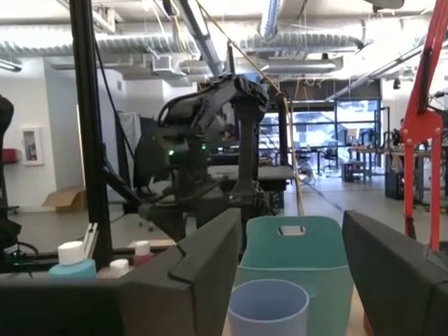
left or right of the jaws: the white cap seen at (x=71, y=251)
Left
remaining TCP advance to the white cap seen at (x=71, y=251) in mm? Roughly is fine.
219 mm
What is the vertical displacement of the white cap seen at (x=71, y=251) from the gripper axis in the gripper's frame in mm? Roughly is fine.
171 mm down
